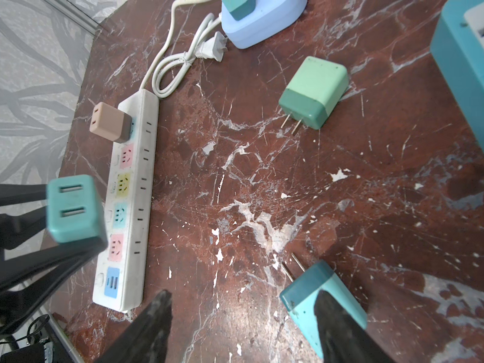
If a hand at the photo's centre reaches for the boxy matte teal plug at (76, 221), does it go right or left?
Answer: left
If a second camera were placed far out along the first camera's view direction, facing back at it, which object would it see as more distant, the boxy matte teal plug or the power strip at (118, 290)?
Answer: the boxy matte teal plug
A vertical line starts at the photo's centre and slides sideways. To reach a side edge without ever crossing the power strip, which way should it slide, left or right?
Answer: right
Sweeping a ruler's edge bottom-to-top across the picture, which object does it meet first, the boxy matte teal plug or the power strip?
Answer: the power strip
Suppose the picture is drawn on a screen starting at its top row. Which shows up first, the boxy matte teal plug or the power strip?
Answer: the boxy matte teal plug
